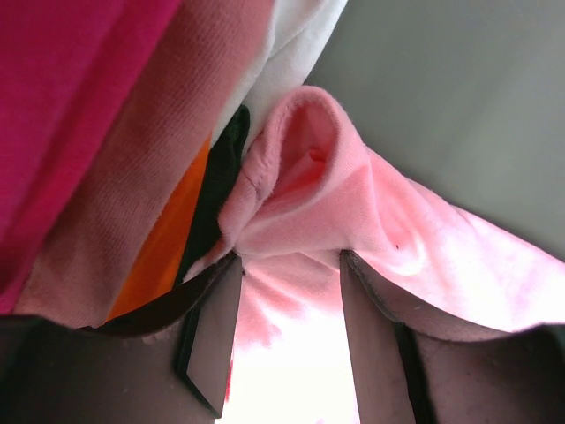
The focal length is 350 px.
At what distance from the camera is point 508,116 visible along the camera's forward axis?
145mm

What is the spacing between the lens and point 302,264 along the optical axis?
0.152 m

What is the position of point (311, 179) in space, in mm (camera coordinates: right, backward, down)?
(9, -127, -12)

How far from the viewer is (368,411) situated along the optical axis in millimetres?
92

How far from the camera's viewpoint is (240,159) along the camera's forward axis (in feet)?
0.360

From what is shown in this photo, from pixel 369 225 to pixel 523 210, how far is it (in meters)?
0.088

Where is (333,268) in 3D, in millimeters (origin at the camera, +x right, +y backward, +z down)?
(21, -154, 25)

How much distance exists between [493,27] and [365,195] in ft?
0.260

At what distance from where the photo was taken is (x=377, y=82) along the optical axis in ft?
0.431

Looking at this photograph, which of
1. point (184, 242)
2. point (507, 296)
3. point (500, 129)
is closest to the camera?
point (184, 242)

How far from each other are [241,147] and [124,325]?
0.060 meters

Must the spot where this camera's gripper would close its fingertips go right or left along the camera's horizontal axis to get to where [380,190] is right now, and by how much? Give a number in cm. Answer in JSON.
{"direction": "right", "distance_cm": 3.8}

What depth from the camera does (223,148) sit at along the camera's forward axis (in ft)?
0.339

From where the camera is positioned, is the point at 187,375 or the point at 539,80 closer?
the point at 187,375

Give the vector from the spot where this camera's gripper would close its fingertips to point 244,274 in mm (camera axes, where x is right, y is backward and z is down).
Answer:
(-20, -3, 8)

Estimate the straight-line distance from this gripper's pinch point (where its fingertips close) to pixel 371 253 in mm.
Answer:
36

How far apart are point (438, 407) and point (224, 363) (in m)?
0.074

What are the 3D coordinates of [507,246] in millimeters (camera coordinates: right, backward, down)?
(108, -167, 17)

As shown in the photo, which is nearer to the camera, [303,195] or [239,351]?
[303,195]

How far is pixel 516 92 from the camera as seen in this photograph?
0.464ft

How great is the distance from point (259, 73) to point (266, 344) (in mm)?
121

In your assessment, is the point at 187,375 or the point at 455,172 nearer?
the point at 187,375

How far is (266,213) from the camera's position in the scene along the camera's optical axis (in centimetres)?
12.7

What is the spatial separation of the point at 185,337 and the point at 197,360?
12 millimetres

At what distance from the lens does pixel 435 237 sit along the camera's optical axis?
0.503 ft

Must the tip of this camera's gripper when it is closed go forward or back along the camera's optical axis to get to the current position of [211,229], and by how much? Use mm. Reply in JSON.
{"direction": "back", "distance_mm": 30}

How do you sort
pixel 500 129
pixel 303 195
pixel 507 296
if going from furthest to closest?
1. pixel 507 296
2. pixel 500 129
3. pixel 303 195
